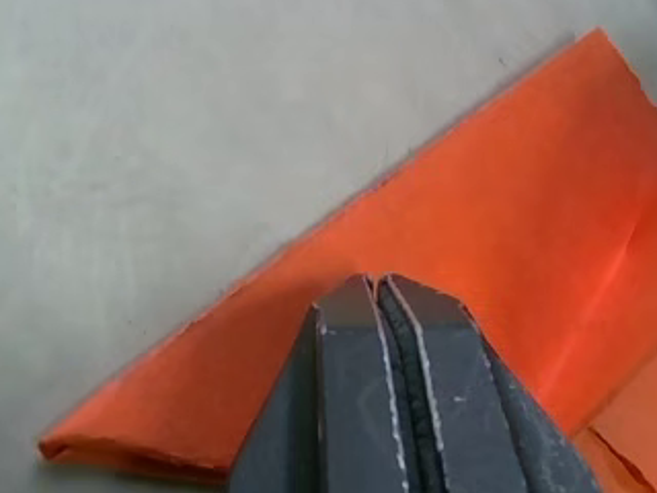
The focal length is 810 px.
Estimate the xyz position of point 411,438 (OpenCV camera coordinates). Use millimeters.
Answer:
(7, 16, 69)

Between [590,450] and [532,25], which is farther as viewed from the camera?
[532,25]

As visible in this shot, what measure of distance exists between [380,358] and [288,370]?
0.41 inches

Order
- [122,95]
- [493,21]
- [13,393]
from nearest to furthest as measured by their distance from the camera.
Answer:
[13,393]
[122,95]
[493,21]

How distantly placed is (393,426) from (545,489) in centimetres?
1.3

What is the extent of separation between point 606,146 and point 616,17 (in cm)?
5.7

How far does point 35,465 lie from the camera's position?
78mm

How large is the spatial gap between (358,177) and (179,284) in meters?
0.036

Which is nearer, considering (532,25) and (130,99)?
(130,99)

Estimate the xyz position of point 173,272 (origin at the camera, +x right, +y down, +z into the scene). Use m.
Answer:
(-0.018, 0.003, 0.096)

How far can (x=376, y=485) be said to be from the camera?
6.3 centimetres

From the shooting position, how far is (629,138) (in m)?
0.160

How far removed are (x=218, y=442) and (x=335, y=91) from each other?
60 millimetres

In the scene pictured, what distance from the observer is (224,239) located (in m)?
0.102

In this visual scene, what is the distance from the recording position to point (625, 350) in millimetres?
123

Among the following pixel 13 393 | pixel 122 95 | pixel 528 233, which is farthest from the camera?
pixel 528 233

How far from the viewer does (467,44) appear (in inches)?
5.94

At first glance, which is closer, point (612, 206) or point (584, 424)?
point (584, 424)

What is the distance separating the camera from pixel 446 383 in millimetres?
72

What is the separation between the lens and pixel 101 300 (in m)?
0.089

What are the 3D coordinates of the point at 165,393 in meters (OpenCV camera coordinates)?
(-0.018, 0.016, 0.088)

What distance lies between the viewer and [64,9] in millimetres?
101
